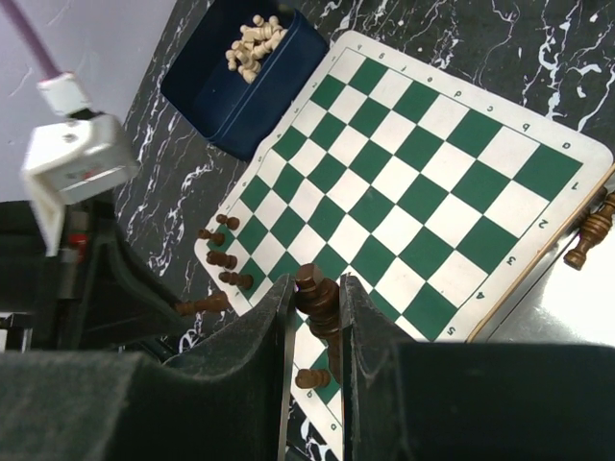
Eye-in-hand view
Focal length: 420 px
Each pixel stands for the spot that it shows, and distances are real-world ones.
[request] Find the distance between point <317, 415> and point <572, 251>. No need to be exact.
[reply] The distance separating point <317, 415> and point <572, 251> is roughly 26 centimetres.
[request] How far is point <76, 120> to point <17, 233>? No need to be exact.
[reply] The distance from point <76, 120> to point <17, 233> is 8 centimetres.
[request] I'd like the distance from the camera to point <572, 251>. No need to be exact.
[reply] The depth of point <572, 251> is 28 centimetres.
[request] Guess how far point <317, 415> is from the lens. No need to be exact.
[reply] Along the camera's viewing axis, point <317, 415> is 38 centimetres out.
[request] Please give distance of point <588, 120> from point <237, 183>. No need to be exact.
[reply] In the real scene, point <588, 120> and point <237, 183> are separated by 38 centimetres, point to point.
